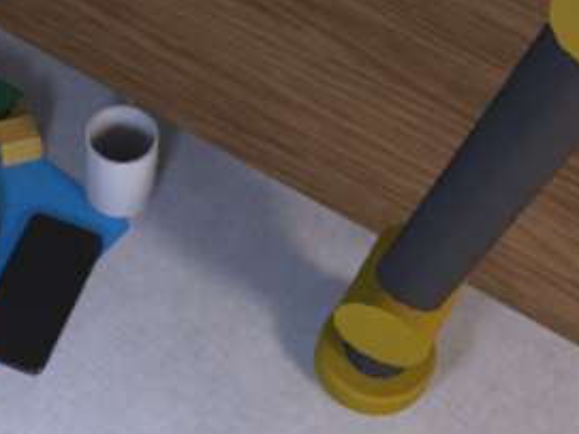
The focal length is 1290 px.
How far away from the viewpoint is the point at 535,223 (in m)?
2.073

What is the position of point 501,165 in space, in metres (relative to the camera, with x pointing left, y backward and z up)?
(-0.133, -0.863, 0.032)

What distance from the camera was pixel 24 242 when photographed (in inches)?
47.76

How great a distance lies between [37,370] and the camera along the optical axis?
1145 millimetres

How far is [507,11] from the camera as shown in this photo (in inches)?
90.33

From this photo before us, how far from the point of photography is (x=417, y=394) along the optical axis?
3.821 feet

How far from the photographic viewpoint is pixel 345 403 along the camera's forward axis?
116.7cm

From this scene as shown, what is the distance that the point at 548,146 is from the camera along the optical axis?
834 mm

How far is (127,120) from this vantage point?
1.227 metres
